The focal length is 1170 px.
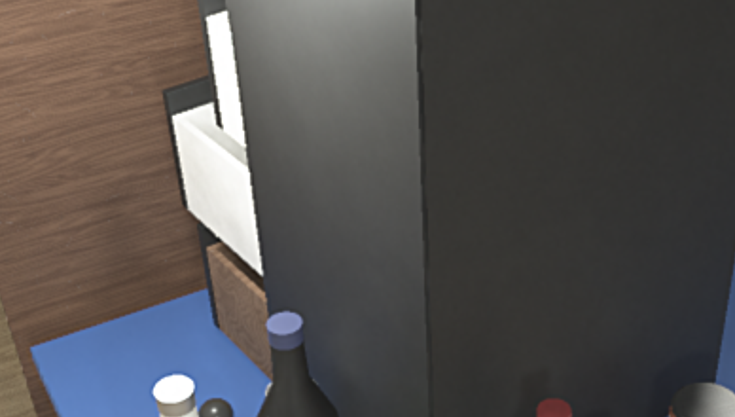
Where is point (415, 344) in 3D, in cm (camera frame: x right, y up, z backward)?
(4.2, -11.7, -100.3)

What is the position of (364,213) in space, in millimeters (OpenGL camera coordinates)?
(-2, -4, -994)

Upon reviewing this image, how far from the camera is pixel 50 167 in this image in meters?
1.432

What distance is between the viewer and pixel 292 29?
98.3 cm

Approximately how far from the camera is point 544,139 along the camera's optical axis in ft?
3.132

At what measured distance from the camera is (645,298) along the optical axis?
3.780 feet

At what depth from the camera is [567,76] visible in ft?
3.076

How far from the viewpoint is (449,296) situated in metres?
0.971

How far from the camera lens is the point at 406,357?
1.027m

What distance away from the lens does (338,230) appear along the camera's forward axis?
104.9cm

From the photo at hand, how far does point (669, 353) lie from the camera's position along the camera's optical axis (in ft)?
4.034
